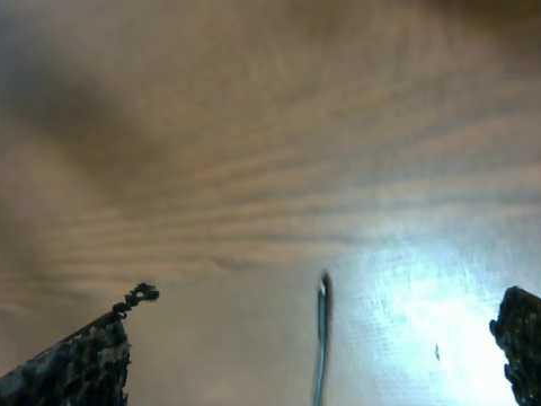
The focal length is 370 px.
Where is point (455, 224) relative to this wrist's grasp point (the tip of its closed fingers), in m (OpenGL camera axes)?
(0.091, 0.023, -0.093)

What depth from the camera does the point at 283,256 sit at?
9.36 inches

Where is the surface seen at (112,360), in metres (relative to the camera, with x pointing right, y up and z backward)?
(-0.038, -0.038, -0.092)

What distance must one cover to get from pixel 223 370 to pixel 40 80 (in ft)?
0.858

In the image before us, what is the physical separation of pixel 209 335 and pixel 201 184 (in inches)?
4.76

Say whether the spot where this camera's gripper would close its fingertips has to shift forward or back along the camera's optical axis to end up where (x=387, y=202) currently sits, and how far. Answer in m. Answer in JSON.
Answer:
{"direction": "forward", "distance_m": 0.105}

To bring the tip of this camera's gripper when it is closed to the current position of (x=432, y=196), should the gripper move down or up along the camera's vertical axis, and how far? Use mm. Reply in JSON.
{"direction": "up", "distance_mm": 38}

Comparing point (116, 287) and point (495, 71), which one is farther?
point (116, 287)

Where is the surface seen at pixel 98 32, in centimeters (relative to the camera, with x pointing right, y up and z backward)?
(-11.4, 11.4, -25.1)

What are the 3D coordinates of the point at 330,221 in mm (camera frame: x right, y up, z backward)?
(36, -11, -217)

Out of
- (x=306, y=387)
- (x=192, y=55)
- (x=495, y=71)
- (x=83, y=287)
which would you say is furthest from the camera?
(x=83, y=287)

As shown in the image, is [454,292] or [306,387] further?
[306,387]

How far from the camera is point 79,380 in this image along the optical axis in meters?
0.079

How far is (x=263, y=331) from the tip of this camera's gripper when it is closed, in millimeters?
179

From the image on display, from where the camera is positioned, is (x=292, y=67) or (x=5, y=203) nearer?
(x=292, y=67)

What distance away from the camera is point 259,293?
25.5cm

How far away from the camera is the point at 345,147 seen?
0.660ft

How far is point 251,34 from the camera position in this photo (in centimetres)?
20.7

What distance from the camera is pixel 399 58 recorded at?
0.583ft

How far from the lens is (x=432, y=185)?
0.187 meters

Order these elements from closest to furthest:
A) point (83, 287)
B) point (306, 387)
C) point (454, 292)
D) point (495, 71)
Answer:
point (495, 71) < point (454, 292) < point (306, 387) < point (83, 287)

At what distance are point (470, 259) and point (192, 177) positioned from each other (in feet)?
0.586

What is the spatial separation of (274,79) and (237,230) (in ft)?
0.328

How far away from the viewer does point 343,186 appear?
0.208 metres

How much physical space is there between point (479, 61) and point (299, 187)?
11.4 centimetres

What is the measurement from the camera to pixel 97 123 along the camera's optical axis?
0.274 metres

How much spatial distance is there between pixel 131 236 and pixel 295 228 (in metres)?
0.139
